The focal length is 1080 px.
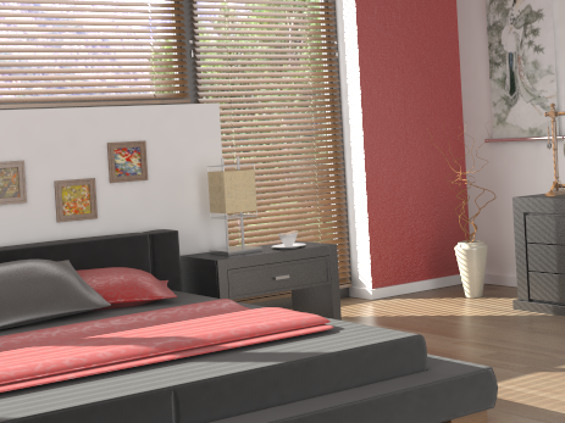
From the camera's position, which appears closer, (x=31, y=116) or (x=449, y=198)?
(x=31, y=116)

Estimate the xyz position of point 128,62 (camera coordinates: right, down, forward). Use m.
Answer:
(-0.81, -0.79, 5.84)

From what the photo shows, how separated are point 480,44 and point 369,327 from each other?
10.8ft

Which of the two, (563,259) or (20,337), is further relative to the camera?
(563,259)

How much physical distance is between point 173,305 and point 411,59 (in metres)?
2.62

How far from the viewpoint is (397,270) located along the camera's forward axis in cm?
659

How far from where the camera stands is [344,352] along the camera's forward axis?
348cm

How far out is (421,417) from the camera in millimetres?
3442

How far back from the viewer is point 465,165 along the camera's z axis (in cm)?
686

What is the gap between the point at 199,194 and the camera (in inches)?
227

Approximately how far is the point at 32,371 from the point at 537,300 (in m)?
3.12

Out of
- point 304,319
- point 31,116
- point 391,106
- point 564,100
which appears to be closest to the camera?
point 304,319

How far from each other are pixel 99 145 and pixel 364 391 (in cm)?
252

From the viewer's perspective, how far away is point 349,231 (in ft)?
21.8

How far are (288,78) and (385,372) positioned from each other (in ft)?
10.2

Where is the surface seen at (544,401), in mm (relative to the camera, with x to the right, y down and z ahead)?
(936, 682, 3827)

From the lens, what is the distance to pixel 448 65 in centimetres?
677

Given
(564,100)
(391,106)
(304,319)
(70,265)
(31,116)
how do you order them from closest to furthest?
(304,319), (70,265), (31,116), (564,100), (391,106)

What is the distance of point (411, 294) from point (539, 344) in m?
1.80

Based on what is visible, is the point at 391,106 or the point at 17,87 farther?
the point at 391,106

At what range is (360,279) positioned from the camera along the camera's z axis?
6.58 m

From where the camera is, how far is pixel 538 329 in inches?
203

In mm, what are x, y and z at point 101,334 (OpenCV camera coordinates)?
(-631, 433, 3970)
